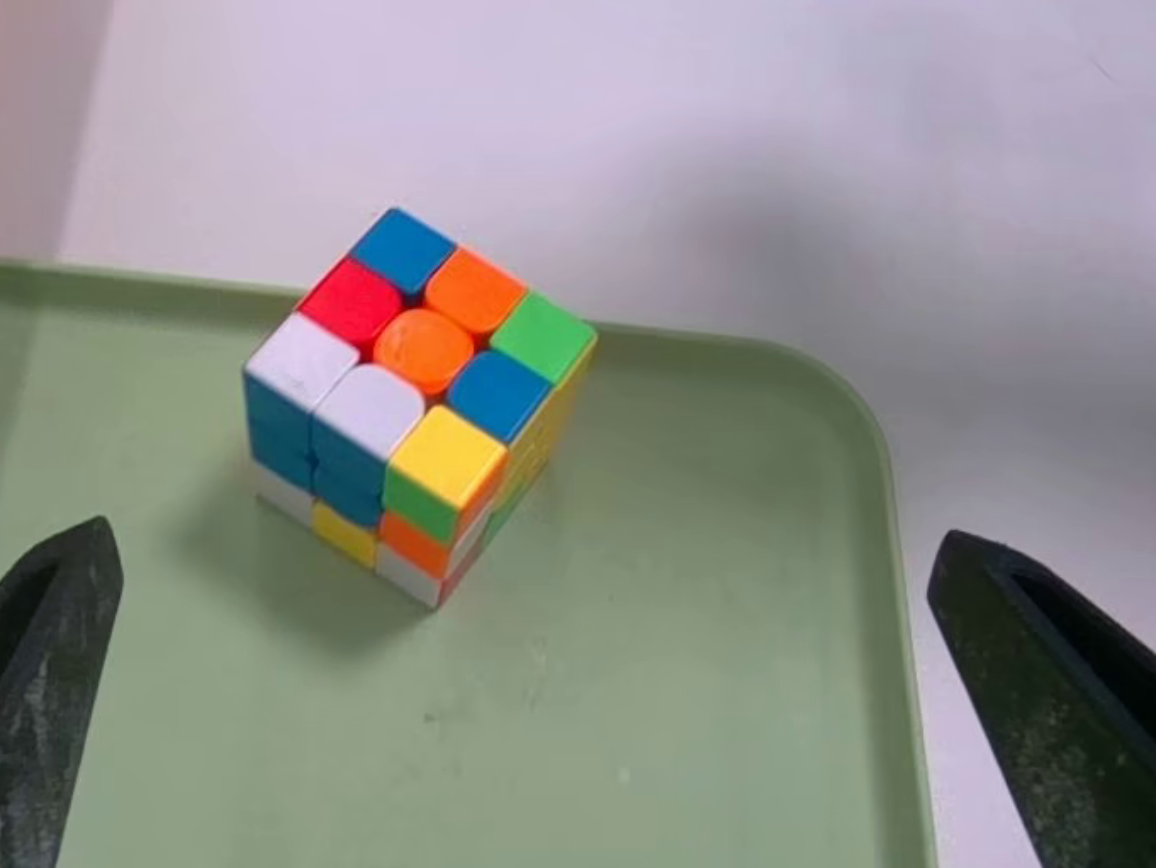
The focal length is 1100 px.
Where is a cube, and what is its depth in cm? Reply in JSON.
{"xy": [413, 372], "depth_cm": 22.9}
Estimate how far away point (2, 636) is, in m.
0.099
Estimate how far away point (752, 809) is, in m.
0.258
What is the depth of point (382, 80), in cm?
33.9
